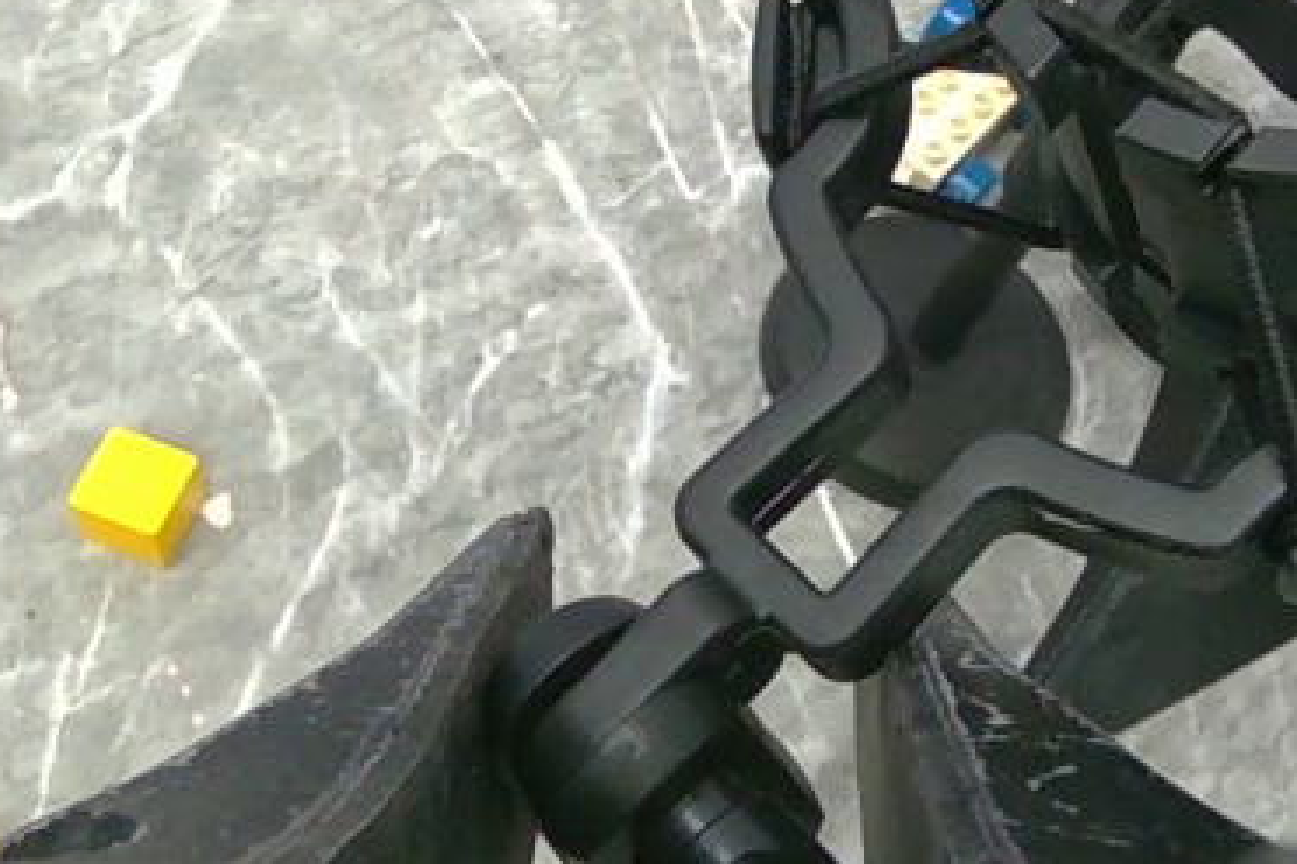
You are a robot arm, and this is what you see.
[request] what depth is the small yellow cube at pixel column 134, row 494 at
Answer in a sentence.
[reply] I'd say 40.9 cm.
[request] Not the length, the width: how wide is the small yellow cube at pixel column 134, row 494? Answer in a sentence.
[reply] It measures about 3.1 cm.
